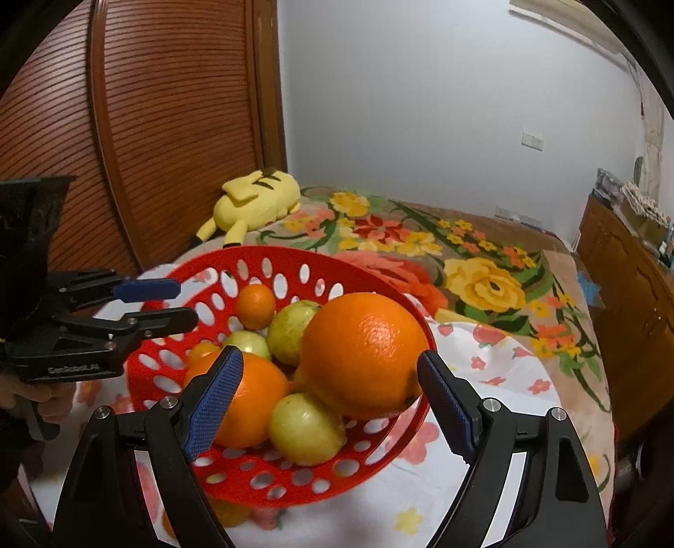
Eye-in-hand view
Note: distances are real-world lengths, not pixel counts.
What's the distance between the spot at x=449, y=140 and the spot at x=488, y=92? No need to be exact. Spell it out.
Forty-eight centimetres.
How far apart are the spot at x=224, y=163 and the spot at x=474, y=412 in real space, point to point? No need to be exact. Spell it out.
One hundred ten centimetres.
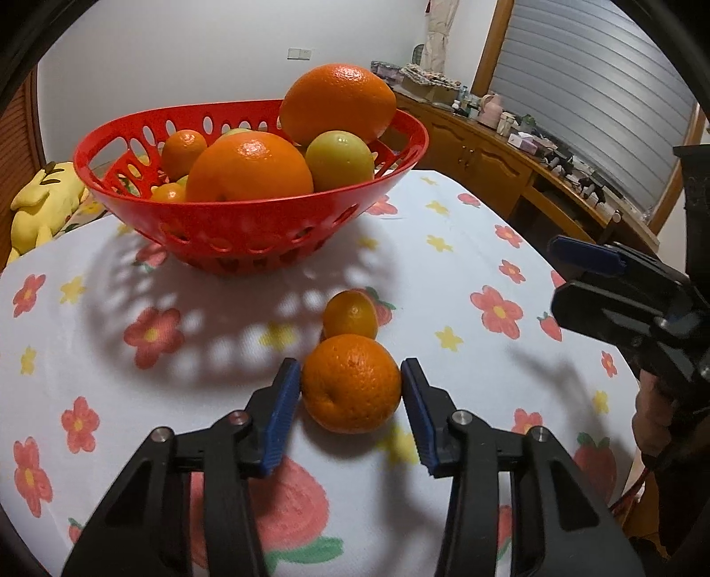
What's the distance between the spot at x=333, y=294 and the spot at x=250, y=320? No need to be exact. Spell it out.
Six centimetres.
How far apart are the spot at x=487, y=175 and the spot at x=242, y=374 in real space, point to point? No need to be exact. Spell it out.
One hundred forty-six centimetres.
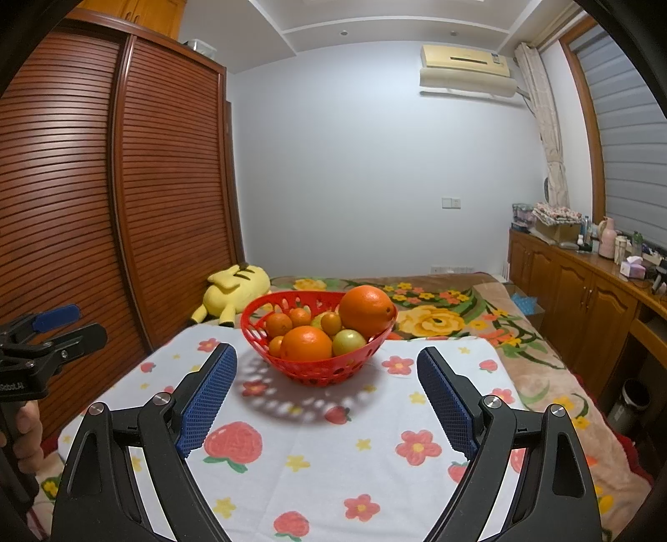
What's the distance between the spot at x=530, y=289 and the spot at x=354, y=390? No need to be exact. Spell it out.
One hundred eighty-eight centimetres.
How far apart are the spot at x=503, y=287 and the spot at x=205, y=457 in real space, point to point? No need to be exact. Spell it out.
One hundred fifty-six centimetres.
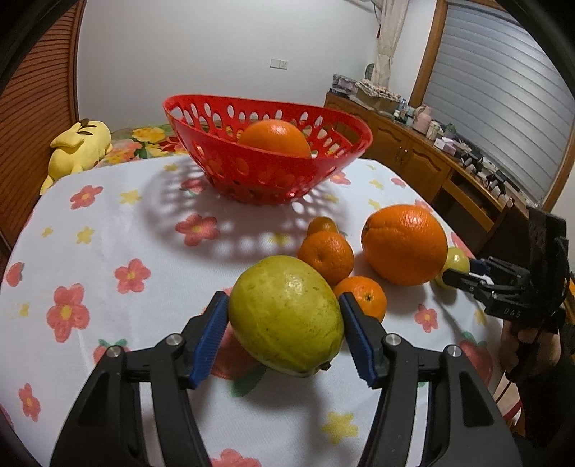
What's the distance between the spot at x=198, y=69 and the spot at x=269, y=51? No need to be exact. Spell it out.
Sixty-four centimetres.
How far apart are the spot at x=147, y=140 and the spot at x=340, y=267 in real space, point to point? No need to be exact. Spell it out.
One hundred seventeen centimetres.
